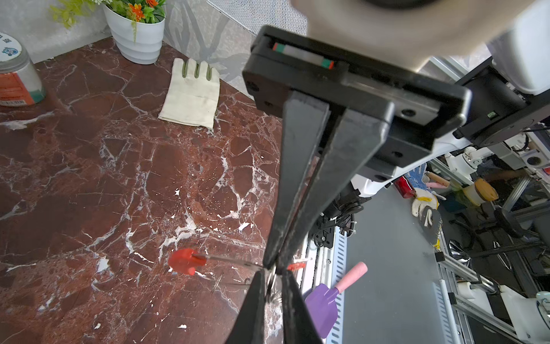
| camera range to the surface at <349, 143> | 81 mm |
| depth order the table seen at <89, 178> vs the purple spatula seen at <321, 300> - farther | the purple spatula |
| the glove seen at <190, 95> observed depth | 547 mm |
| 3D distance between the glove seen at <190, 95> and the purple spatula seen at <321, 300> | 587 mm |
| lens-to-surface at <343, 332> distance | 415 mm |
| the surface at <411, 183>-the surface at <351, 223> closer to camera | the surface at <351, 223> |
